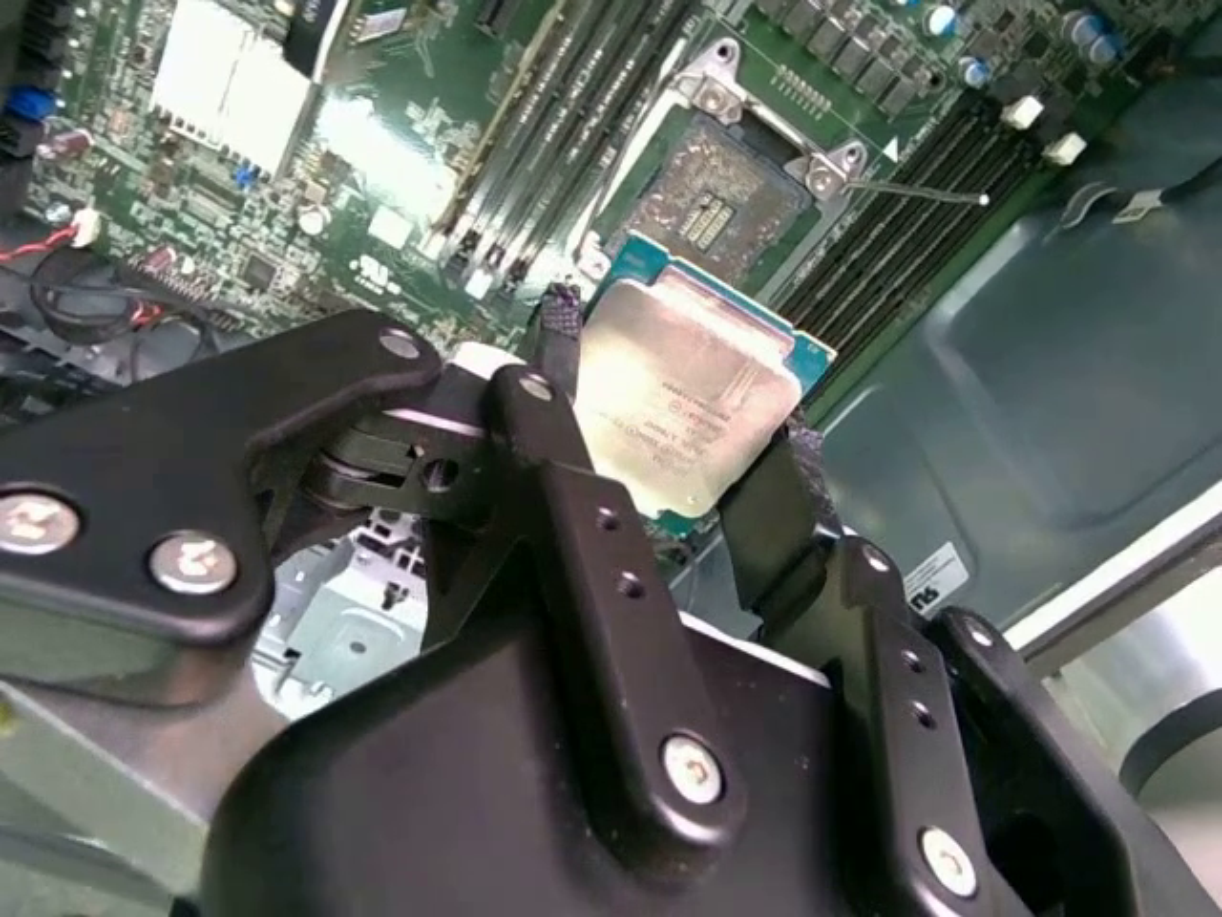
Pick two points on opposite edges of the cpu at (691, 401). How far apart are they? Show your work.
Real size ≈ 4.3 cm
Opposite edges: (581, 328), (762, 449)
Size in the image = √((762 - 581)² + (449 - 328)²) = 218 px
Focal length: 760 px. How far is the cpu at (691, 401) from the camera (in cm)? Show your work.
Distance from the camera = focal length · real size / size in the image = 760 · 4.3 / 218 = 15.0 cm
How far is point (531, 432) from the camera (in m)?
0.099
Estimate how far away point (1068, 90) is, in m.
0.244
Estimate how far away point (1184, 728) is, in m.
0.296
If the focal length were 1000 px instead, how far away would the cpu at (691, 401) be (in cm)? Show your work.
Distance from the camera = focal length · real size / size in the image = 1000 · 4.3 / 218 = 19.7 cm
